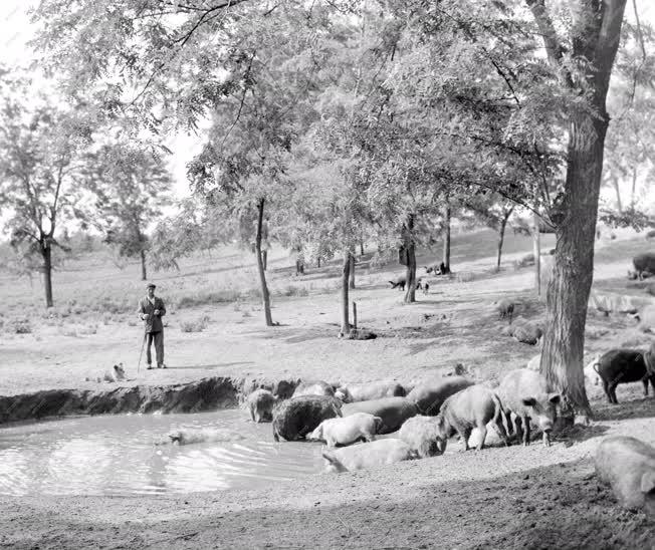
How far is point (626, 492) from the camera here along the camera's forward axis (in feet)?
18.0

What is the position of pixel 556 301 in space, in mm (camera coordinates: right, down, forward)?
(2970, 346, 9602)

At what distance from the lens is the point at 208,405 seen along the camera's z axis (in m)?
15.6

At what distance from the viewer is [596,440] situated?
27.3ft

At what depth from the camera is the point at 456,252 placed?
51.4 m

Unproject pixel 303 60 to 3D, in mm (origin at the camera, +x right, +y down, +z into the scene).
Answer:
(-350, -3182, 10961)

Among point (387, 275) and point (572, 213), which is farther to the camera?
point (387, 275)

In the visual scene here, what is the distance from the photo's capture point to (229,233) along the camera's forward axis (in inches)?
1622

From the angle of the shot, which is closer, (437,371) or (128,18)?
(128,18)

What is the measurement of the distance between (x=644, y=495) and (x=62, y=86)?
7.04 metres

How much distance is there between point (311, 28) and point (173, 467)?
640 centimetres

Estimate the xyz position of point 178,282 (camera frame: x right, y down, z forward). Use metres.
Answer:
(-11.22, 0.57, 55.56)

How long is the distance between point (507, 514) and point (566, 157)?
529cm

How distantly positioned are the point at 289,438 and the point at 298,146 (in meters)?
9.29

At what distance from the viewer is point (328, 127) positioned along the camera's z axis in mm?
9539

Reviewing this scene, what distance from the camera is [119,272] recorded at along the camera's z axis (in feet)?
232

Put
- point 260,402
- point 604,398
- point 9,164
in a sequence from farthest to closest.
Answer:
point 9,164 → point 260,402 → point 604,398

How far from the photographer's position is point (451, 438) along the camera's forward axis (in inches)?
421

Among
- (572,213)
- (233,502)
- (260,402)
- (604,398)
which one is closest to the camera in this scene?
(233,502)

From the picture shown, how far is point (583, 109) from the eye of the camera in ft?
28.6

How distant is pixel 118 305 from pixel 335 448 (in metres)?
26.0

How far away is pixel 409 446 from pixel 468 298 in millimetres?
17097

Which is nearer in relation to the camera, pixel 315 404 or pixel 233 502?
pixel 233 502
